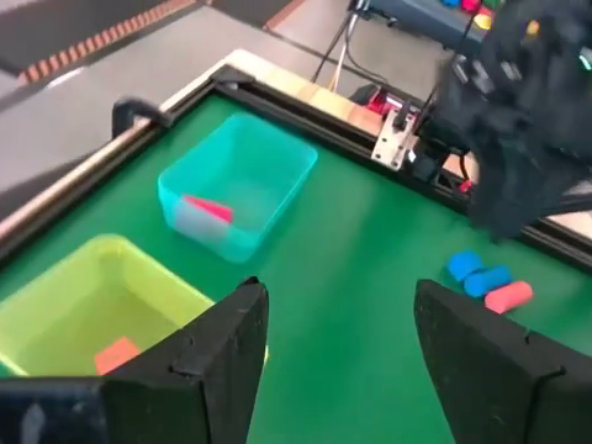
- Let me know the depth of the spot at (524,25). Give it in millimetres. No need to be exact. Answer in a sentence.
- It's 264 mm away.
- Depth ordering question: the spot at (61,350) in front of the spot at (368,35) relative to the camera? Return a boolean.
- true
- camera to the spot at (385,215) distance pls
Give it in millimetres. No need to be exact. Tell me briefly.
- 581 mm.
